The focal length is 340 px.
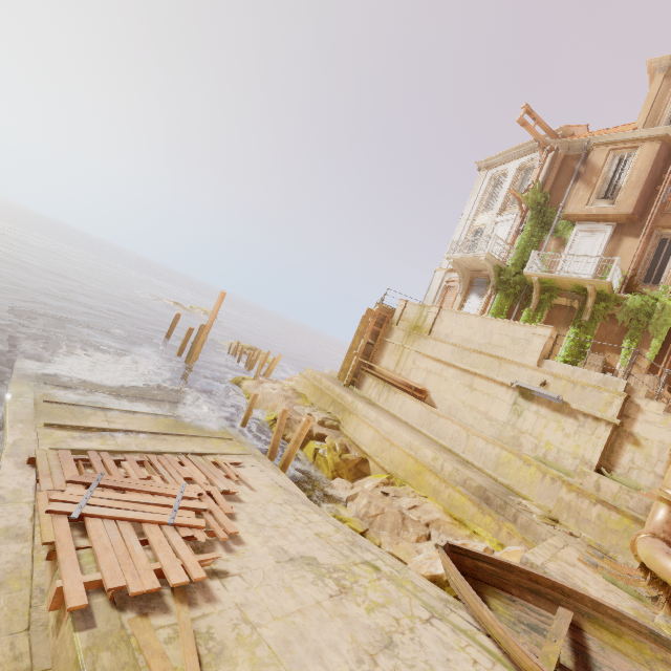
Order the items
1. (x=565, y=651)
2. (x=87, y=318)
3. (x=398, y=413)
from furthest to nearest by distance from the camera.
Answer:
1. (x=87, y=318)
2. (x=398, y=413)
3. (x=565, y=651)

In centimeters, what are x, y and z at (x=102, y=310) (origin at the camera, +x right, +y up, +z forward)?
(-2144, 226, 3083)

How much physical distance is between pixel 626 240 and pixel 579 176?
474cm

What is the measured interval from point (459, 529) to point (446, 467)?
2.06m

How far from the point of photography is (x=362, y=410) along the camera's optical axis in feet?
49.9

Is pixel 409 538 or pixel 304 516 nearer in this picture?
pixel 304 516

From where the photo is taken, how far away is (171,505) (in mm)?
6668

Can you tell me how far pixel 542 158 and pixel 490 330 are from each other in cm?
1230

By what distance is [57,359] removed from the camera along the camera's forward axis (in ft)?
48.1

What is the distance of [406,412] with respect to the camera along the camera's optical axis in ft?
50.6

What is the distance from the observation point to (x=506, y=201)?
2138cm

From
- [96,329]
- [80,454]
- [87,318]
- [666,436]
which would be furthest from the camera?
[87,318]

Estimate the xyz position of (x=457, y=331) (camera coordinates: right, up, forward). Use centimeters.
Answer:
(549, 17, 1509)

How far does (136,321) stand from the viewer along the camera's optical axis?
32625 millimetres

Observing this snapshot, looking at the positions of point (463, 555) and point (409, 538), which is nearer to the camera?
point (463, 555)

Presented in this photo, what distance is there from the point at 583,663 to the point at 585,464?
595cm

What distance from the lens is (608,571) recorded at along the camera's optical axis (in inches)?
275

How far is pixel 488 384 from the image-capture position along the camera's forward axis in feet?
42.8

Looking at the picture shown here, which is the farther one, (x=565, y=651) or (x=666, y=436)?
(x=666, y=436)

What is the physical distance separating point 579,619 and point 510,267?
1668 centimetres

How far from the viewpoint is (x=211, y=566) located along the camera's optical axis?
5.64m

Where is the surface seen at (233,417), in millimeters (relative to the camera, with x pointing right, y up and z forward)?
(-5432, -4373, 17828)

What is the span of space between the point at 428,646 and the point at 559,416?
8420 millimetres
